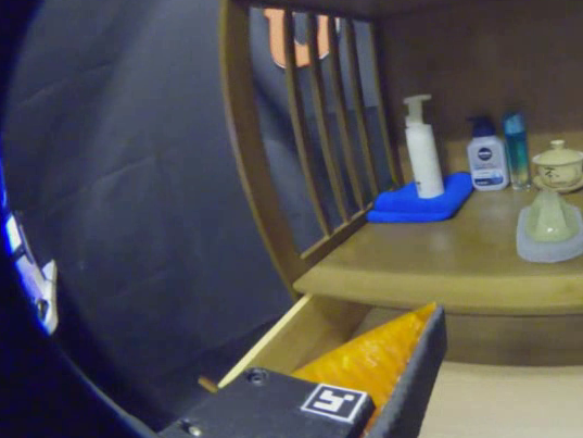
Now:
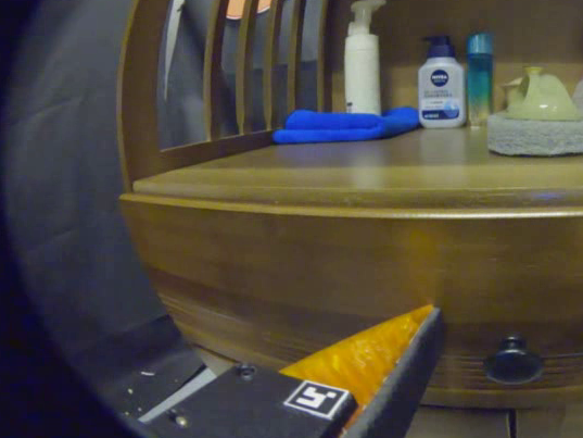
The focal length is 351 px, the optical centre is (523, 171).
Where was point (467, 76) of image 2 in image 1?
[506, 150]
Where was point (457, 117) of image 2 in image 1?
[502, 182]
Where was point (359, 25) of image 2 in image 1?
[414, 118]
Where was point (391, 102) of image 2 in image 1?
[449, 171]
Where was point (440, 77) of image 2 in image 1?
[485, 153]
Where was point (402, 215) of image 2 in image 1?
[473, 316]
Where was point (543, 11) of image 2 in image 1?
[564, 83]
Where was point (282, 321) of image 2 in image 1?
hidden
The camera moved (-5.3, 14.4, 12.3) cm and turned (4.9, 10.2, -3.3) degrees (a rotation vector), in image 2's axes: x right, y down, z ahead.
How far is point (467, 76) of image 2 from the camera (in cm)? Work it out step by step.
Same point in image 1: (506, 150)
Lens distortion: too large to triangulate
Estimated depth: about 45.2 cm
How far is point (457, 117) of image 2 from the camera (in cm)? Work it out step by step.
Same point in image 1: (502, 182)
Lens distortion: too large to triangulate
Estimated depth: about 45.3 cm
